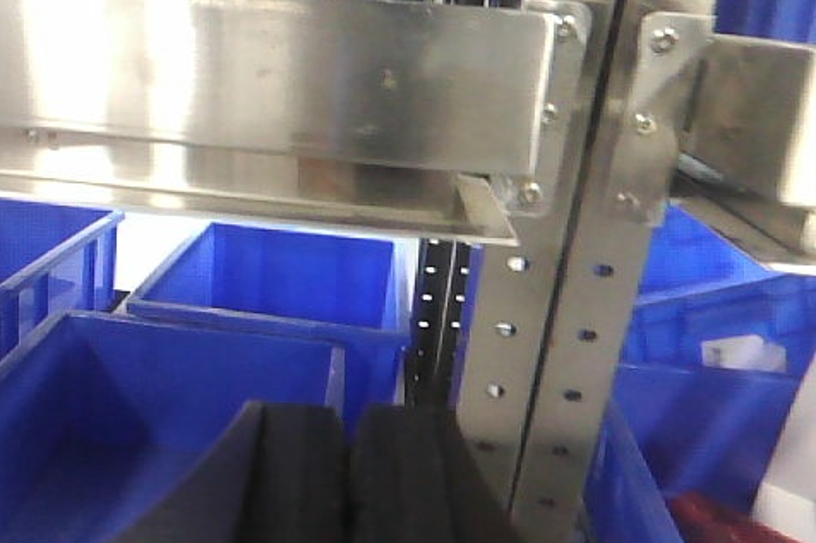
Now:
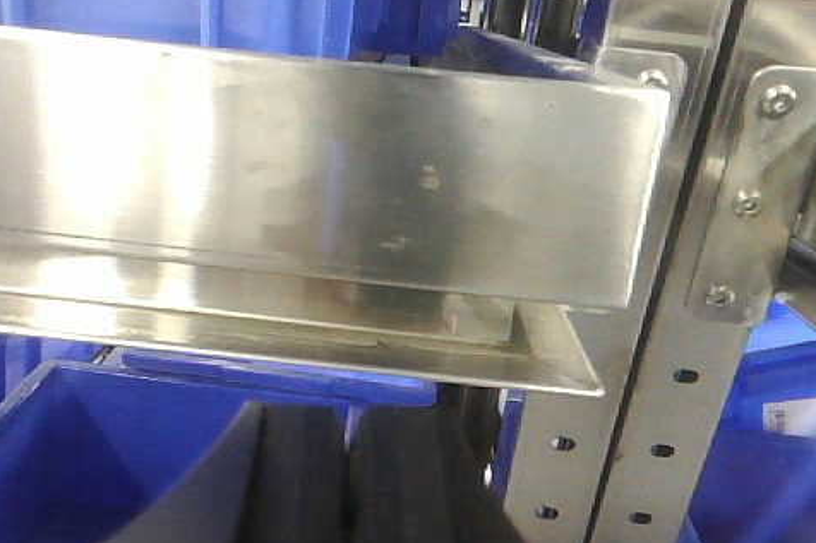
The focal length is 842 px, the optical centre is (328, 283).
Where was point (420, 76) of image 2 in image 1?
[380, 3]
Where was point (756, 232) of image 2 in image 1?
[652, 147]
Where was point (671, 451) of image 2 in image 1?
[594, 336]
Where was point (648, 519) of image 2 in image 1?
[579, 397]
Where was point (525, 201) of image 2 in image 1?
[456, 96]
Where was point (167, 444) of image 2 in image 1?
[167, 384]
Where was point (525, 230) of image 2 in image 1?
[457, 118]
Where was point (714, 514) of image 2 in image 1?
[659, 439]
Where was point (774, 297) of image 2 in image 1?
[668, 200]
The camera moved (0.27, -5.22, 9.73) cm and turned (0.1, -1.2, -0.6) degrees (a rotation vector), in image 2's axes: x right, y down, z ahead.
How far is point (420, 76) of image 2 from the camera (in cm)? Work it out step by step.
Match in image 1: (380, 3)
Lens distortion: small
With the camera's turn undone = (380, 3) rotated by (-0.1, 1.2, 0.6) degrees = (401, 5)
Parallax in y = 5 − 76 = -71 px
Pixels from centre = 5 − 283 = -278 px
Depth = (focal length × move down − pixels from centre × move ahead) ÷ parallax = (842 × (-5.22) − (-278) × 9.73) ÷ (-71) = (-4395.24 − (-2704.94)) ÷ (-71) = -1690.3 ÷ (-71) = 23.8 cm
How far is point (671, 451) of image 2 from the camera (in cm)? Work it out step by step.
Match in image 1: (594, 336)
Lens distortion: small
With the camera's turn undone = (594, 336) rotated by (-0.1, 1.2, 0.6) degrees = (613, 341)
Parallax in y = 341 − 451 = -110 px
Pixels from centre = 341 − 283 = 58 px
Depth = (focal length × move down − pixels from centre × move ahead) ÷ parallax = (842 × (-5.22) − 58 × 9.73) ÷ (-110) = (-4395.24 − 564.34) ÷ (-110) = -4959.58 ÷ (-110) = 45.1 cm
